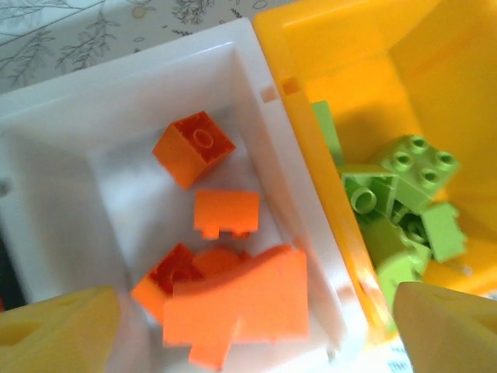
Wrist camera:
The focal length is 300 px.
[request] Euclidean distance, fingertips → the white bin at (155, 85)?
[reply] 10.1 cm
[request] Euclidean distance, fingertips → the blurred orange brick at (241, 307)?
[reply] 4.2 cm
[request] Euclidean distance, fingertips → the yellow-orange bin at (435, 70)?
[reply] 17.5 cm
